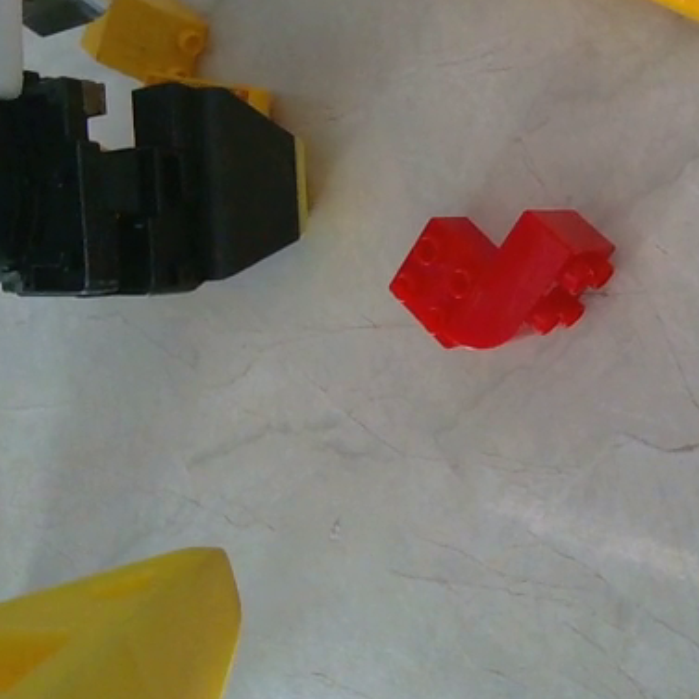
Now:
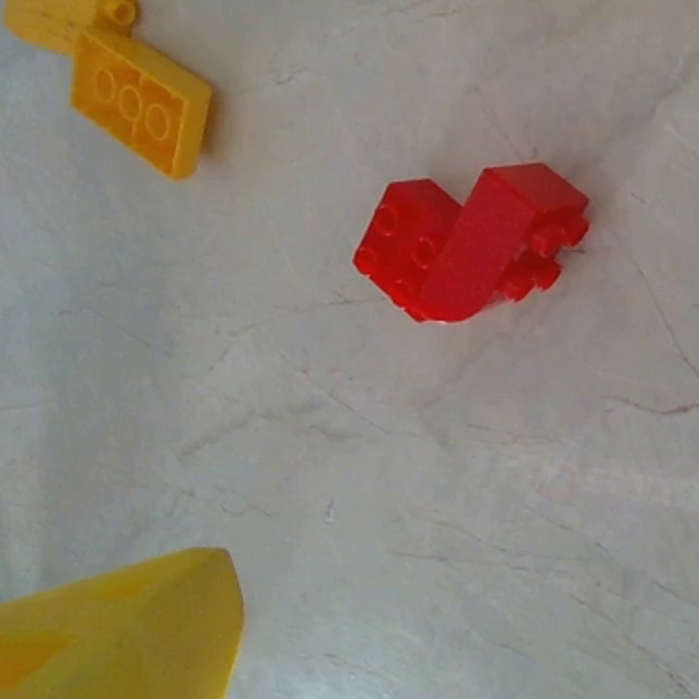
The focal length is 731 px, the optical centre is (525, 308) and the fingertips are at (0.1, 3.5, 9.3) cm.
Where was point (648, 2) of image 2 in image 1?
[683, 76]
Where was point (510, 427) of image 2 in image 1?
[522, 455]
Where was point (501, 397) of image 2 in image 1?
[516, 426]
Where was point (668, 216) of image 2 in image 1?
[687, 267]
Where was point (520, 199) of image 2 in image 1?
[555, 239]
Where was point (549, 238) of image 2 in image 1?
[579, 278]
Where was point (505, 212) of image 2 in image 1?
[540, 250]
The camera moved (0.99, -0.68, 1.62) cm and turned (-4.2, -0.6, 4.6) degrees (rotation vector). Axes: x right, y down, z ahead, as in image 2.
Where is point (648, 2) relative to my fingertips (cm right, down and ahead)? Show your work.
Match in image 1: (683, 76)
Lens distortion: small
Corrected for the turn = (683, 76) rotated by (4.2, 0.6, -4.6) degrees = (674, 2)
Parallax in x = 674 - 648 = 26 px
Pixels from centre = 674 - 525 = 149 px
Depth = (focal length * move right - pixels from centre * move ahead) / parallax = (731 * 0.99 - 149 * 1.62) / 26 = (723.69 - 241.38) / 26 = 482.31 / 26 = 18.6 cm
Right of the camera = (x - centre x) * depth / focal length = (648 - 525) * 18.6 / 731 = 3.1 cm
Down from the camera = (y - centre y) * depth / focal length = (2 - 308) * 18.6 / 731 = -7.8 cm
Offset = (right, down, depth) - fingertips = (3.1, -7.8, 18.6) - (0.1, 3.5, 9.3) = (3.0, -11.3, 9.3) cm
If I closed now, would that point be between the fingertips? no
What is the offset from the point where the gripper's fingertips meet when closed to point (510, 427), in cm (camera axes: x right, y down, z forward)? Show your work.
Match in image 1: (522, 455)
Lens distortion: small
Corrected for the turn = (522, 455) rotated by (4.2, 0.6, -4.6) degrees = (539, 399)
Parallax in x = 539 - 510 = 29 px
Pixels from centre = 539 - 525 = 14 px
Depth = (focal length * move right - pixels from centre * move ahead) / parallax = (731 * 0.99 - 14 * 1.62) / 29 = (723.69 - 22.68) / 29 = 701.01 / 29 = 24.2 cm
Right of the camera = (x - centre x) * depth / focal length = (510 - 525) * 24.2 / 731 = -0.5 cm
Down from the camera = (y - centre y) * depth / focal length = (427 - 308) * 24.2 / 731 = 3.9 cm
Offset = (right, down, depth) - fingertips = (-0.5, 3.9, 24.2) - (0.1, 3.5, 9.3) = (-0.6, 0.4, 14.9) cm
If I closed now, would that point be between the fingertips? no
